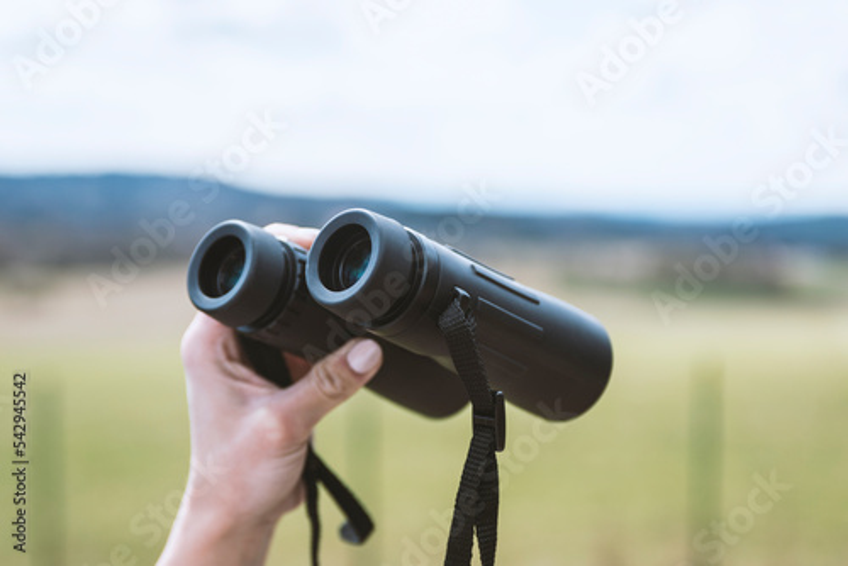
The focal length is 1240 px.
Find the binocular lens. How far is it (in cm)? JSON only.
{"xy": [346, 260], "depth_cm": 44.8}
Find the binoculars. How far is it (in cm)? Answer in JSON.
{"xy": [399, 314], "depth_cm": 43.8}
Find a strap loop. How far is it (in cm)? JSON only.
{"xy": [496, 421], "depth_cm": 42.7}
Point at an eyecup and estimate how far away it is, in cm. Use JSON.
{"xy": [377, 273], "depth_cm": 41.8}
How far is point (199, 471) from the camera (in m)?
0.519
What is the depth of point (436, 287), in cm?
44.1
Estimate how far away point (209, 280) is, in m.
0.487
